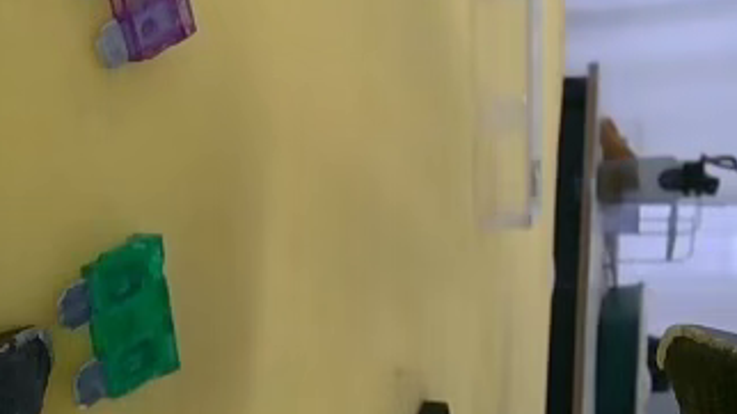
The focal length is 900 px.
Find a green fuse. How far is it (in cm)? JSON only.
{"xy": [129, 316], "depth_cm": 11.4}
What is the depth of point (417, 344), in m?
0.270
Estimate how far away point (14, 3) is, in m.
0.097
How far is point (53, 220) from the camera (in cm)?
10.4
